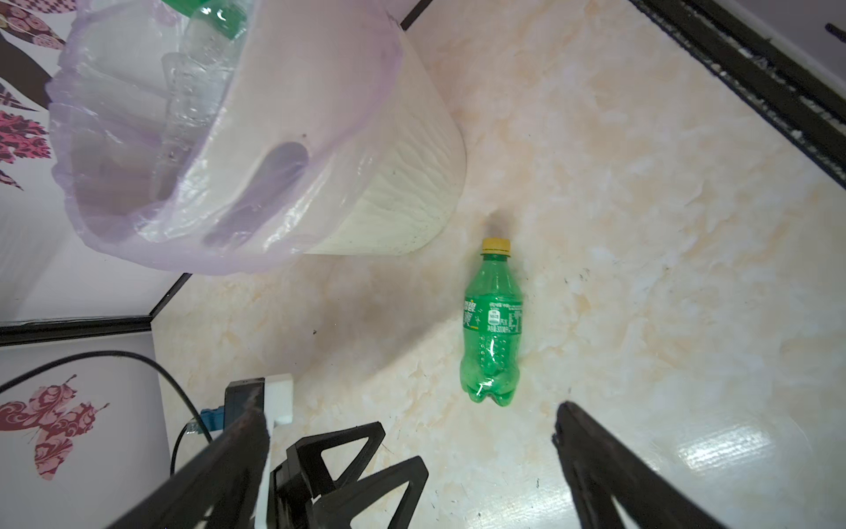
how much further does the gripper need to advance to be level with the green label at pixel x=489, y=314
[mm]
176 mm
left or right to line up w/ the green label at pixel x=489, y=314?
right
what's the side-to-side gap from the fingers to the yellow cap at pixel x=495, y=245
[mm]
93 mm to the right
Checking: how far is the yellow cap at pixel x=495, y=245 from my camera right now? [mm]
317 mm
